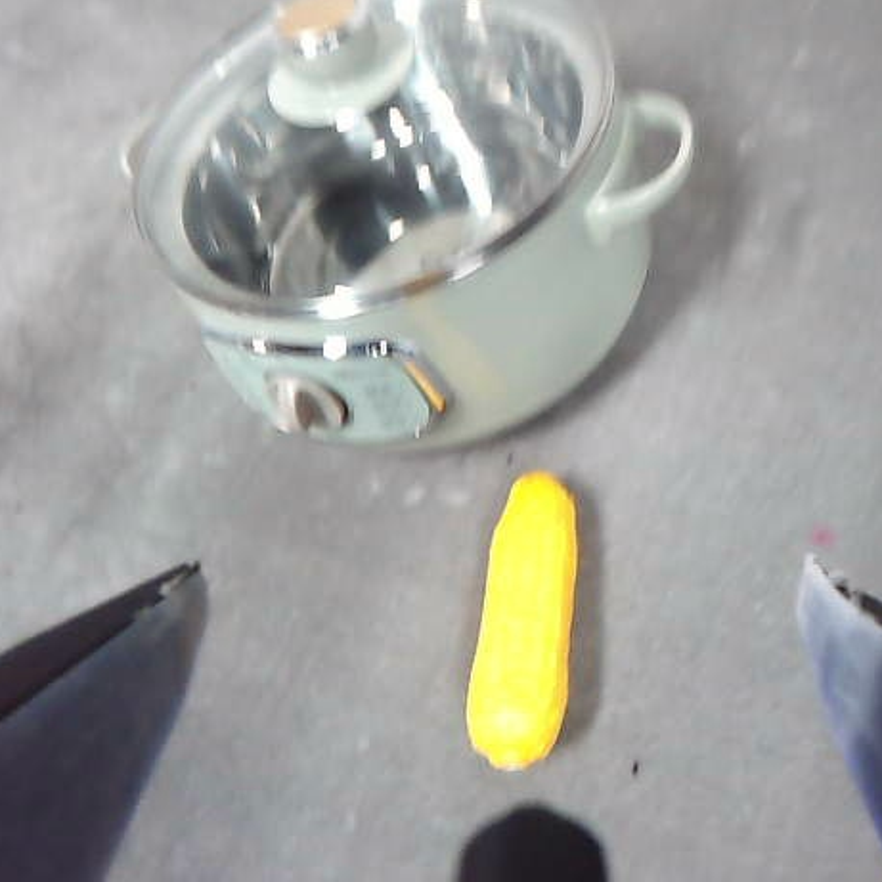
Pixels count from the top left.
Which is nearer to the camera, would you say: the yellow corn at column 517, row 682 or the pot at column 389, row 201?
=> The yellow corn.
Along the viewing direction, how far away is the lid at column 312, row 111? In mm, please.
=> 386 mm.
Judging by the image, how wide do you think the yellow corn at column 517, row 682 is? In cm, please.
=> 3.8 cm.
